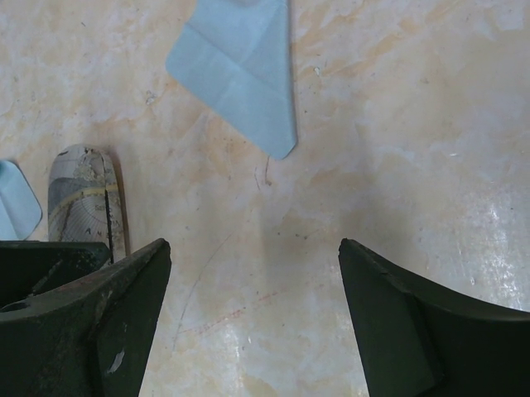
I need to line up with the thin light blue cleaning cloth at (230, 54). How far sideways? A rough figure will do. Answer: Left by 2 cm.
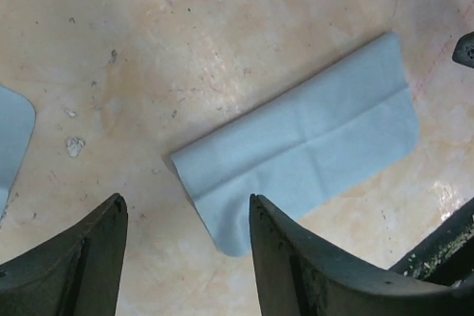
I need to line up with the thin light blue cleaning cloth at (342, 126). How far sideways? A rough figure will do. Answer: Right by 8 cm.
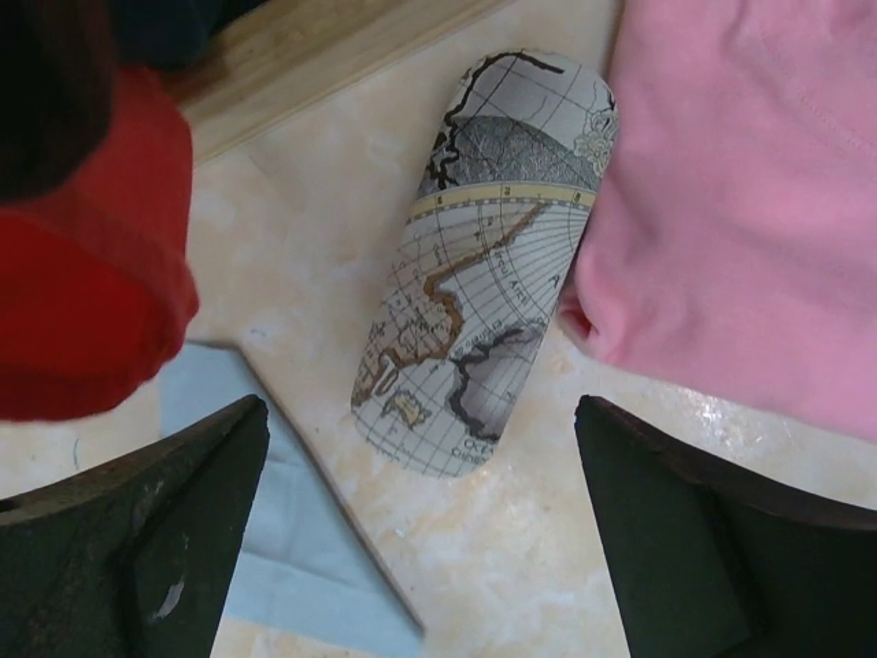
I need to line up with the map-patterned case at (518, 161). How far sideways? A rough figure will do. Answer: Right by 3 cm.
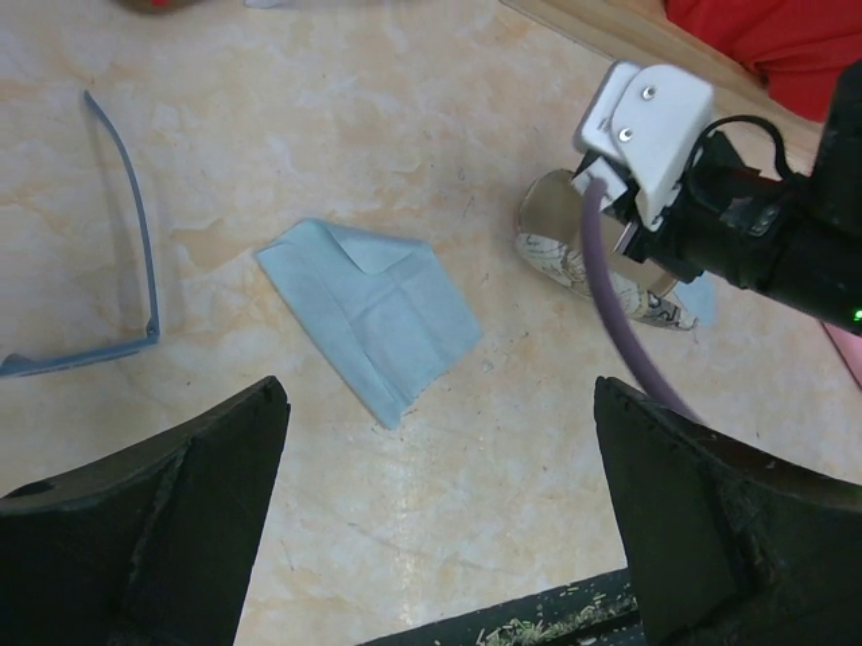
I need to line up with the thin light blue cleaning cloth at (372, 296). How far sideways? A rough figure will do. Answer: Left by 5 cm.
